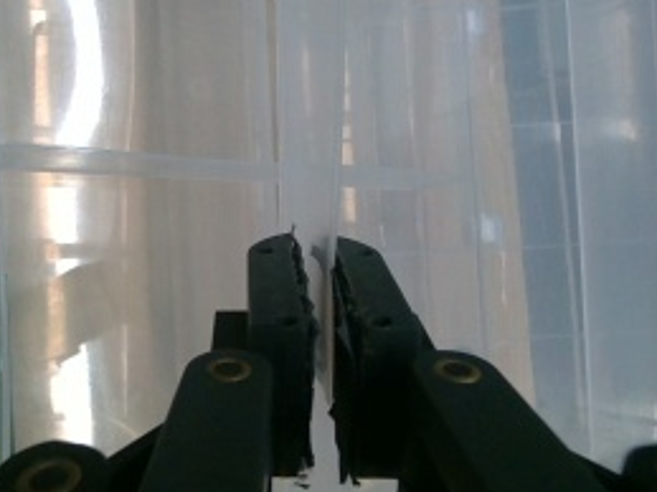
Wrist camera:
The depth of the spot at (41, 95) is 25.6 cm.
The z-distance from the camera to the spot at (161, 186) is 28.8 cm.
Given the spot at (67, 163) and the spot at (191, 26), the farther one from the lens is the spot at (191, 26).
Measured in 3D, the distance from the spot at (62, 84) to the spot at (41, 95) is 1.2 cm.
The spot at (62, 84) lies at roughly 26.2 cm from the camera.
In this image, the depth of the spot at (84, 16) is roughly 27.2 cm.
